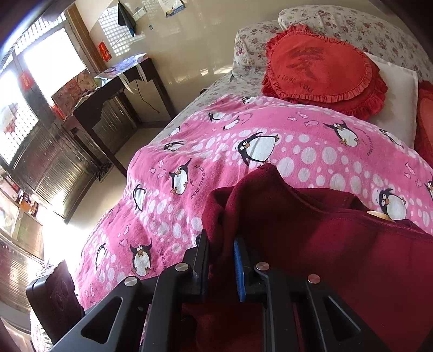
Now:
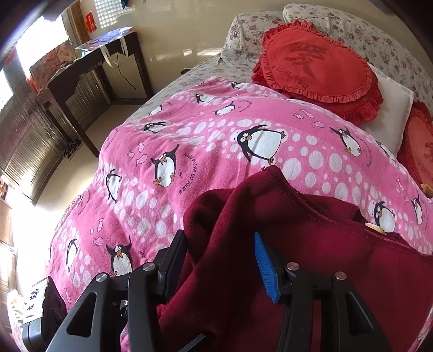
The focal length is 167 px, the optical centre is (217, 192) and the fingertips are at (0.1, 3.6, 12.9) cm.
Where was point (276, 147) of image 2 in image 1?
[271, 150]
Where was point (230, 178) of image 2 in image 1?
[232, 181]
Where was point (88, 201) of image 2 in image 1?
[117, 212]
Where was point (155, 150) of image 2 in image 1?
[172, 165]
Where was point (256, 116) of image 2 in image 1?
[254, 125]
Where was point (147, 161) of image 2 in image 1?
[165, 174]
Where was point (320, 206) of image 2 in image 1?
[312, 198]
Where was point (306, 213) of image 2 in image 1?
[299, 206]
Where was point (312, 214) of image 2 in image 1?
[304, 207]
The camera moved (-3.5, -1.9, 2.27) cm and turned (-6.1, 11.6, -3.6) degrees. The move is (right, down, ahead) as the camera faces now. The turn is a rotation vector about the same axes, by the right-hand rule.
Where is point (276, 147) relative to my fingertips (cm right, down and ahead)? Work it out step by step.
In image 1: (271, 150)
Lens distortion: small
Without the rotation = (271, 150) rotated by (6.1, -11.6, 3.6) degrees = (240, 135)
Parallax in x = 240 - 276 = -36 px
Pixels from centre = 240 - 217 = 23 px
Depth = (focal length × move right - pixels from centre × move ahead) / parallax = (167 × (-3.5) - 23 × 2.27) / (-36) = (-584.5 - 52.21) / (-36) = -636.71 / (-36) = 17.7 cm
Right of the camera ≈ 6.7 cm
Down from the camera ≈ -5.1 cm
From the fingertips = (right, down, depth) - fingertips = (6.7, -5.1, 17.7) - (0.1, 3.6, 12.9) = (6.6, -8.7, 4.8) cm
Between the fingers? no
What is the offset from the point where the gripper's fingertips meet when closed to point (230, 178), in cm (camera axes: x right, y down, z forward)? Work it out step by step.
In image 1: (232, 181)
Lens distortion: small
Without the rotation = (232, 181) rotated by (6.1, -11.6, 3.6) degrees = (199, 163)
Parallax in x = 199 - 230 = -31 px
Pixels from centre = 199 - 217 = -18 px
Depth = (focal length × move right - pixels from centre × move ahead) / parallax = (167 × (-3.5) - (-18) × 2.27) / (-31) = (-584.5 - (-40.86)) / (-31) = -543.64 / (-31) = 17.5 cm
Right of the camera = (x - centre x) × depth / focal length = (230 - 217) × 17.5 / 167 = 1.4 cm
Down from the camera = (y - centre y) × depth / focal length = (178 - 192) × 17.5 / 167 = -1.5 cm
From the fingertips = (right, down, depth) - fingertips = (1.4, -1.5, 17.5) - (0.1, 3.6, 12.9) = (1.3, -5.1, 4.6) cm
Between the fingers? no
